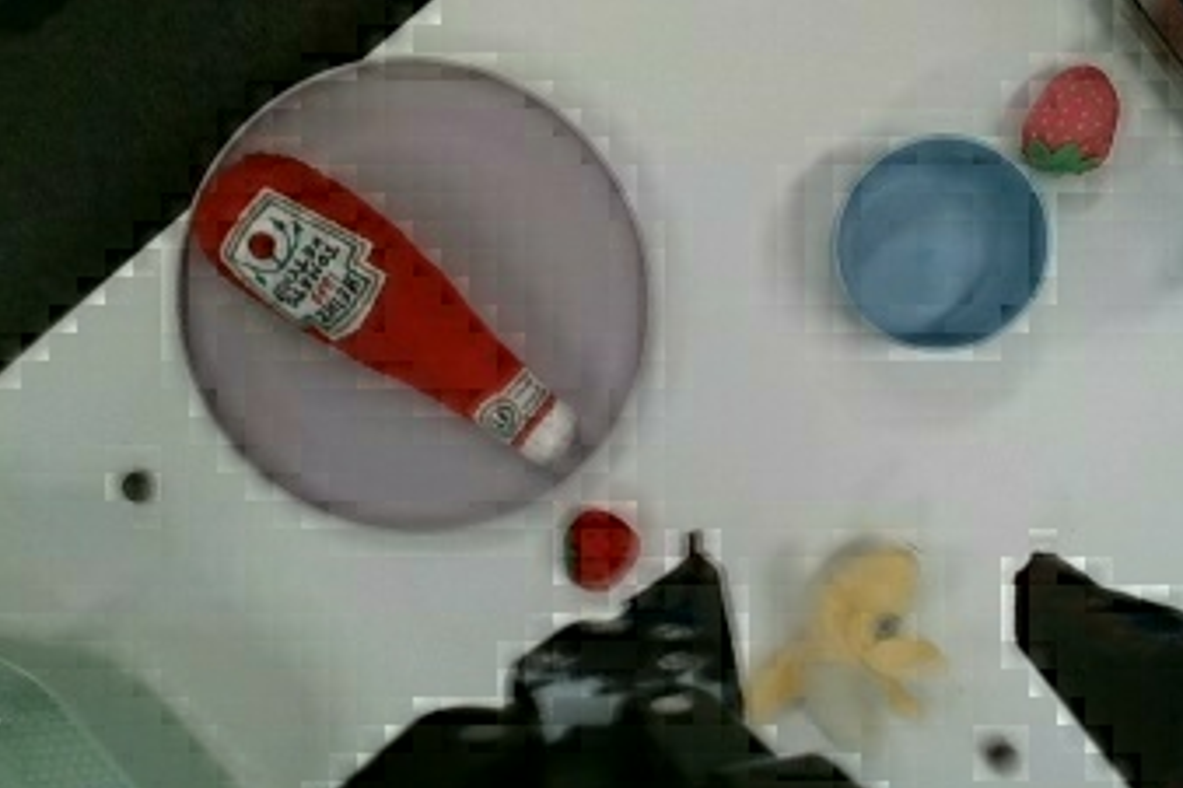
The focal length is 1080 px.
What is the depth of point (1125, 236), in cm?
59.9
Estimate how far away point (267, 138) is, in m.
0.574
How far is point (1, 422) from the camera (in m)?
0.586
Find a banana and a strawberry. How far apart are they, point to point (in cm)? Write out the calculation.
Banana: at (855, 635), depth: about 59.5 cm
Strawberry: at (1072, 117), depth: about 56.4 cm
Gap in the image plane: about 29.7 cm
Depth gap = 59.5 - 56.4 = 3.1 cm
Straight-line distance = sqrt(gap in the image plane^2 + depth gap^2) = sqrt(29.7^2 + 3.1^2) = 29.9 cm
